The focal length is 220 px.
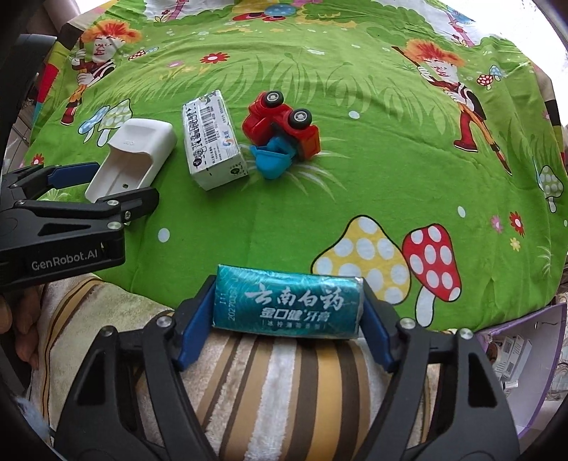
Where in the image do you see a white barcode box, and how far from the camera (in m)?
(213, 142), 0.125 m

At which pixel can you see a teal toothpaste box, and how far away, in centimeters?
(288, 305), 9.2 centimeters

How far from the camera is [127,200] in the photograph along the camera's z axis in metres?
0.113

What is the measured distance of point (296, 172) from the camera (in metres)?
0.147

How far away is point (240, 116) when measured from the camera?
16.4 centimetres

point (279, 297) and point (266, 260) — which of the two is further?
point (266, 260)

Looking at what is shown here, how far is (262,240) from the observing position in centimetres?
13.1

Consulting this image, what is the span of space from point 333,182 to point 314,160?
0.022 meters

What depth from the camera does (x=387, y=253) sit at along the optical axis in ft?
0.422

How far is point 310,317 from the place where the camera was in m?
0.090

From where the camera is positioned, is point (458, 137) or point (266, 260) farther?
point (458, 137)

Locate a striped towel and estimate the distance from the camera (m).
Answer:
(284, 372), 0.080 m

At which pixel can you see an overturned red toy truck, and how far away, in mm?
(280,124), 124 mm

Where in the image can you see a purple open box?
[541, 360]

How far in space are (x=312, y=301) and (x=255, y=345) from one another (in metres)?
0.037

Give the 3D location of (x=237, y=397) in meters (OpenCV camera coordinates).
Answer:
(-0.020, 0.071, 0.064)

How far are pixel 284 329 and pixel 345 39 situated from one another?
0.356 meters

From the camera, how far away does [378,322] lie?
3.01 inches

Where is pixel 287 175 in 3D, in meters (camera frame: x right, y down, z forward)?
(0.000, -0.031, 0.146)

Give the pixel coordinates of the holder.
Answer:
(138,156)

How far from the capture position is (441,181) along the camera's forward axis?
148 millimetres

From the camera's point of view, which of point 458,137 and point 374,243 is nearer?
point 374,243

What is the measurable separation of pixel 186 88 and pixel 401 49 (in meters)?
0.319
